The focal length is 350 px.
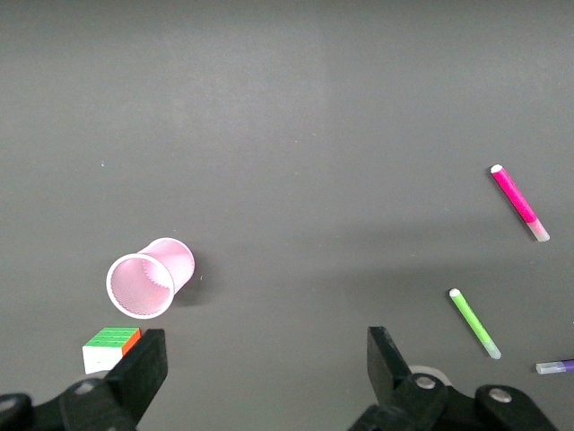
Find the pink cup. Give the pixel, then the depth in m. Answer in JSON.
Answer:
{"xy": [167, 268], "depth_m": 0.456}

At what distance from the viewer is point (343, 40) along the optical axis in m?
0.465

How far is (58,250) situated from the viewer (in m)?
0.547

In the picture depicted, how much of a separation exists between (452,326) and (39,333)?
67.4 centimetres

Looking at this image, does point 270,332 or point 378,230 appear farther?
point 270,332

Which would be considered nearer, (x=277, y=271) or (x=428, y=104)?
(x=428, y=104)

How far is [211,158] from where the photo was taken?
0.506 m

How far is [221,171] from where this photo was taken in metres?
0.509

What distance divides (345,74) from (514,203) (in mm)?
298

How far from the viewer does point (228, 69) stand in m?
0.480

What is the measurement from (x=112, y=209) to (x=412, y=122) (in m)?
0.459

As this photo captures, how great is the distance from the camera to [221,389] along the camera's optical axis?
57.9 cm

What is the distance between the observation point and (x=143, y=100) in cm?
49.5

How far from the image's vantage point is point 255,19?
0.466 metres

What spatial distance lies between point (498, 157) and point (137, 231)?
0.539m

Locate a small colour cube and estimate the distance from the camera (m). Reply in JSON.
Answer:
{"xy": [110, 349], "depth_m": 0.509}

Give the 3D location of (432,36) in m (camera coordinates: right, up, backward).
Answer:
(0.190, 0.243, -0.457)

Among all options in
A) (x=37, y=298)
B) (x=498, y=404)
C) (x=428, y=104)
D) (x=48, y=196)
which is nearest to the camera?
(x=498, y=404)

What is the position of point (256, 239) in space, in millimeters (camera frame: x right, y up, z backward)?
(-50, -30, -526)
